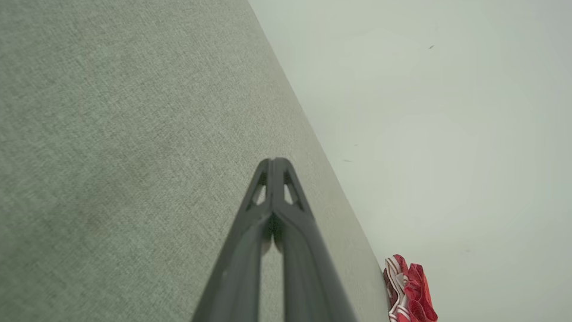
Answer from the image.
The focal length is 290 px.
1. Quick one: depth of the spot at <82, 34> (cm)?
13.1
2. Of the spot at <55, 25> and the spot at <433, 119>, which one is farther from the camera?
spot at <433, 119>
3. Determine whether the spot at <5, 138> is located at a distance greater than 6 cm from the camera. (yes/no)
yes
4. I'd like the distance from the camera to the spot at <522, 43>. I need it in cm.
50.9
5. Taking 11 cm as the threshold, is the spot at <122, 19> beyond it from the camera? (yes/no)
yes
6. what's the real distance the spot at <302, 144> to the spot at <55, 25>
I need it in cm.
26.4
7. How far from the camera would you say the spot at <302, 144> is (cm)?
34.9
